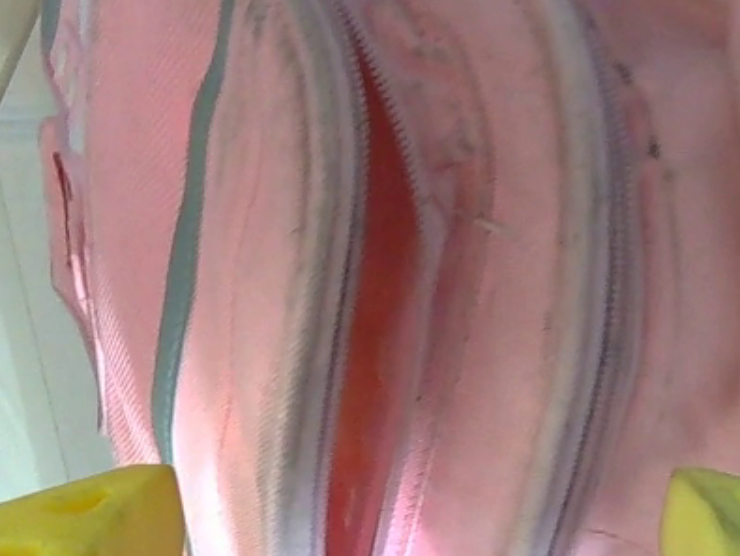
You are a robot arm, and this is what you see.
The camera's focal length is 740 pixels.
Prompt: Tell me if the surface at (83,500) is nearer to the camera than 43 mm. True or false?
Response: false

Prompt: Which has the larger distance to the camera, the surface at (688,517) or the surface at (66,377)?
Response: the surface at (66,377)

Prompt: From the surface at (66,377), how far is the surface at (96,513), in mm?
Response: 705 mm

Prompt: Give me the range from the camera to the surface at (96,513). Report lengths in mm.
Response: 80 mm

